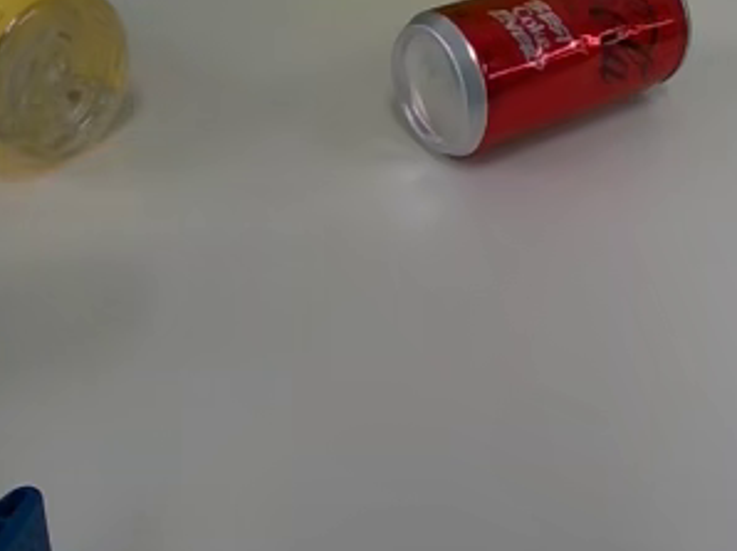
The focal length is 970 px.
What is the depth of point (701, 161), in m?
0.362
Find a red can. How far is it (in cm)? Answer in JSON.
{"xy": [485, 70], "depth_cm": 32.0}
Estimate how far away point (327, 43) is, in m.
0.412
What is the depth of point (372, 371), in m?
0.273
